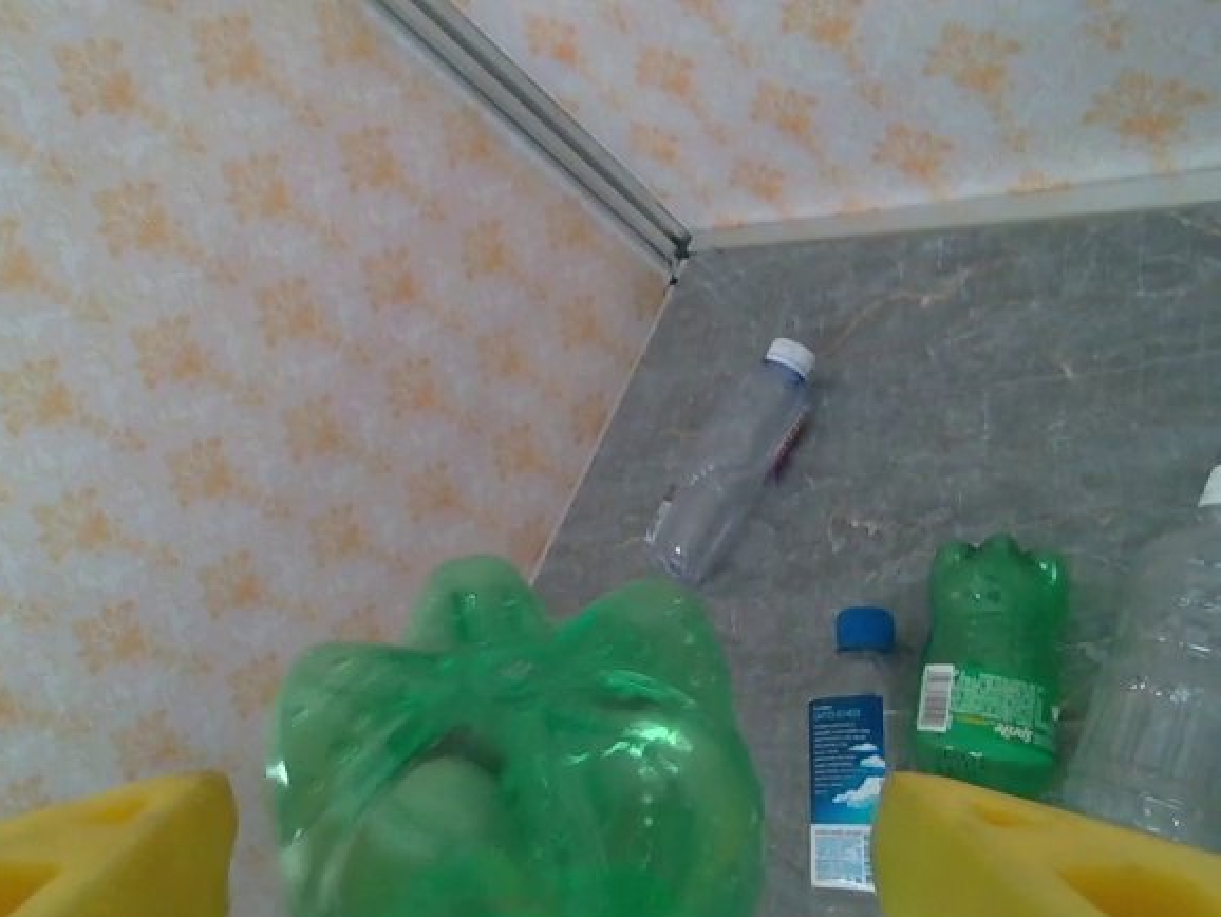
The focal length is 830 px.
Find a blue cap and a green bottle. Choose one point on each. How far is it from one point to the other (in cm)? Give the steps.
Blue cap: pixel (867, 628), depth ≈ 43.9 cm
Green bottle: pixel (989, 702), depth ≈ 36.2 cm
Gap in the image plane ≈ 3.3 cm
Depth gap = 43.9 − 36.2 = 7.7 cm
Straight-line distance = √(gap in the image plane² + depth gap²) = √(3.3² + 7.7²) = 8.4 cm
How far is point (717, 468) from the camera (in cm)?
56.5
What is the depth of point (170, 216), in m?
0.593
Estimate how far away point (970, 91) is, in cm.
49.9
